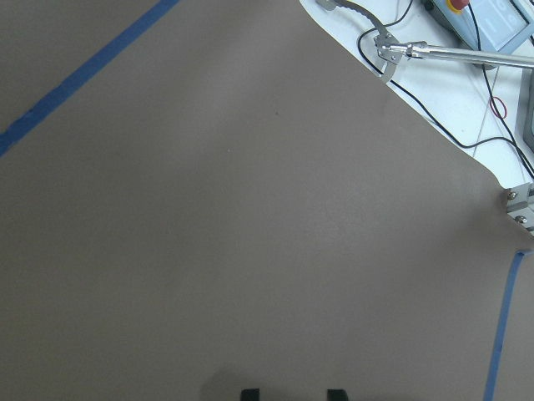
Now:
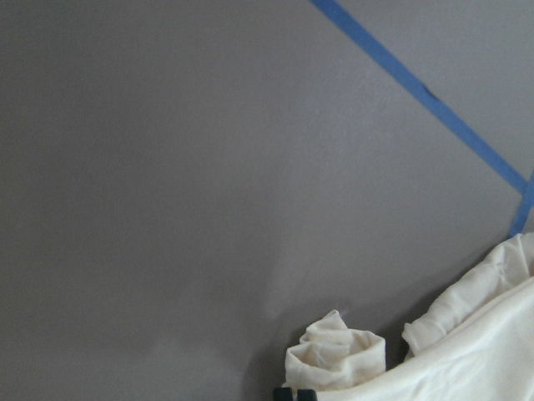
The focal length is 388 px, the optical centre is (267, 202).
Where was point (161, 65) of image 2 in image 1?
out of view
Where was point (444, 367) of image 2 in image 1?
out of view
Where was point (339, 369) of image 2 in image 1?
out of view
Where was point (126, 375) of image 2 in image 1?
out of view
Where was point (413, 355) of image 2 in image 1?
out of view
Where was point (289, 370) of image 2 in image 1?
out of view
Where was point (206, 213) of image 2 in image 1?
out of view
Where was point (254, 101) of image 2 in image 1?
out of view
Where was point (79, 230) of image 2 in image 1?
out of view
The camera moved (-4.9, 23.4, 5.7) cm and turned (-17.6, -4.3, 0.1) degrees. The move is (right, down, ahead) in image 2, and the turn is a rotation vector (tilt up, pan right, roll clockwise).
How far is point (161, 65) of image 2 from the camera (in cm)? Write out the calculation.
In image 1: out of view, so can't triangulate
Depth ≈ 16.5 cm
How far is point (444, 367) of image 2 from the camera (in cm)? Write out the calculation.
In image 1: out of view, so can't triangulate
Depth ≈ 20.5 cm
